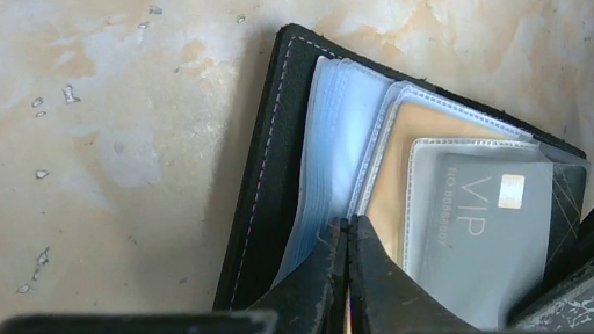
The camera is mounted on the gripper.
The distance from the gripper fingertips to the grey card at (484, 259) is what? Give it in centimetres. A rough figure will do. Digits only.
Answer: 5
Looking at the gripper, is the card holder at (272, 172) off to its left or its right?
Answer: left
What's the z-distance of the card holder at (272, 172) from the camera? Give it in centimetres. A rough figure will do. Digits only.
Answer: 14
